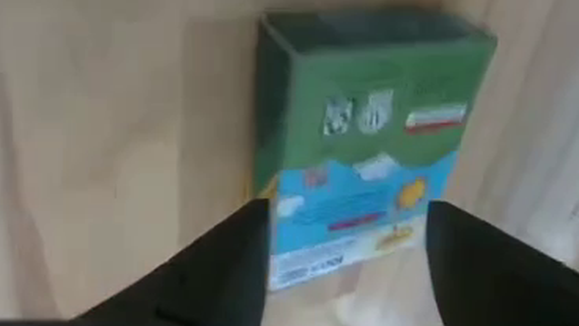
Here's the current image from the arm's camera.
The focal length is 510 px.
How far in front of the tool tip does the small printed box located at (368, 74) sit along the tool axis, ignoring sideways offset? 1.9 inches
